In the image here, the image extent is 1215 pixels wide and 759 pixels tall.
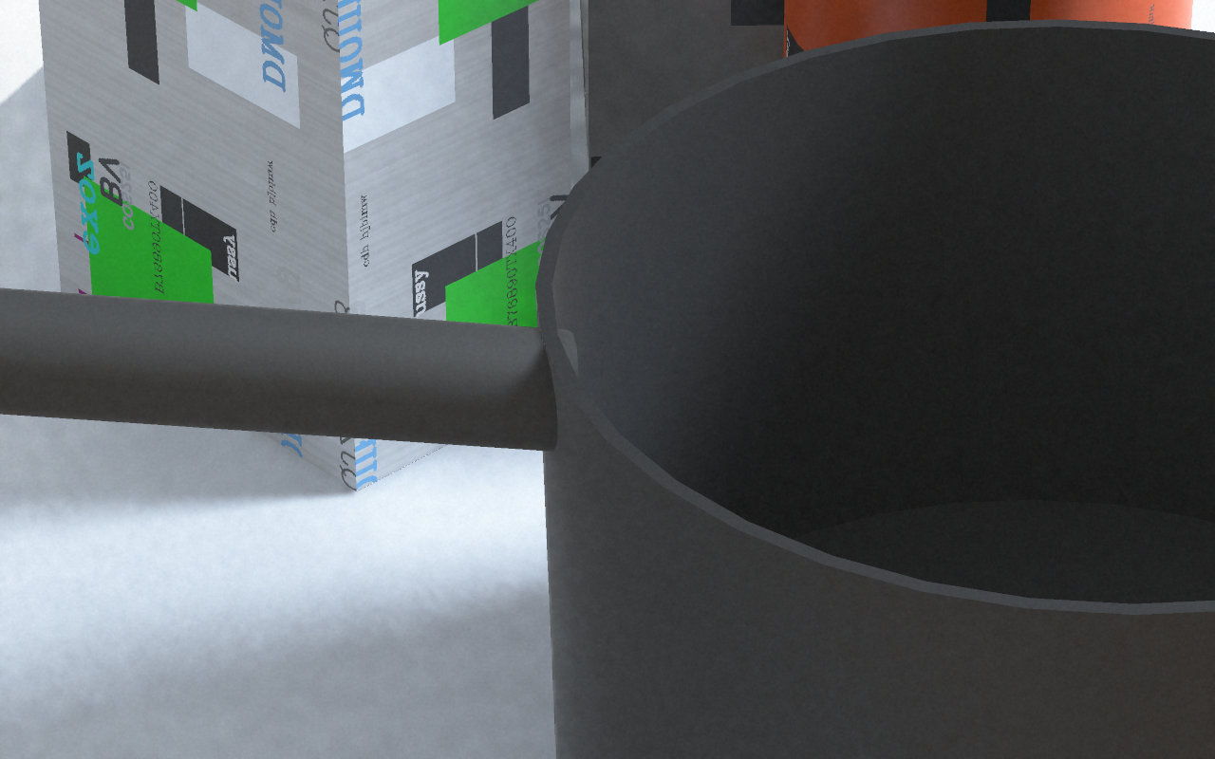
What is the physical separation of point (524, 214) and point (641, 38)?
94mm

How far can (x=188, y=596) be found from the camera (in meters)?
0.969

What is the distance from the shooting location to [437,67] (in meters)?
0.963

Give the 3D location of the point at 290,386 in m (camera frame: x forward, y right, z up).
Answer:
(0.823, -0.055, -0.001)

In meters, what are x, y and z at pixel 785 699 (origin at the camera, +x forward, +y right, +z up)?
(0.801, 0.030, -0.054)

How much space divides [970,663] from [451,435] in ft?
0.361

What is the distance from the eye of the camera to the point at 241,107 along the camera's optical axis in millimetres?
975

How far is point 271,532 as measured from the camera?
3.241 ft

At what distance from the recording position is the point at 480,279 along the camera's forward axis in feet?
3.280

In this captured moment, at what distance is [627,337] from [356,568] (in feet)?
0.319

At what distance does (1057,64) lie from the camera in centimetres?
93.7

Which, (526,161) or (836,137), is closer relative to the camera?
(836,137)

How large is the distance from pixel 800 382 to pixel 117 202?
164 mm

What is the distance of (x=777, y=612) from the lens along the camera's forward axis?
791 mm

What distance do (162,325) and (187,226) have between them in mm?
190

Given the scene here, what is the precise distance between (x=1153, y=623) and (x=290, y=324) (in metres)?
0.163

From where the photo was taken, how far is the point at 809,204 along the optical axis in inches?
36.97

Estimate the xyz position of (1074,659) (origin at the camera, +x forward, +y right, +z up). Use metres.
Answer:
(0.774, 0.076, -0.046)

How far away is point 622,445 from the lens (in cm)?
80.9
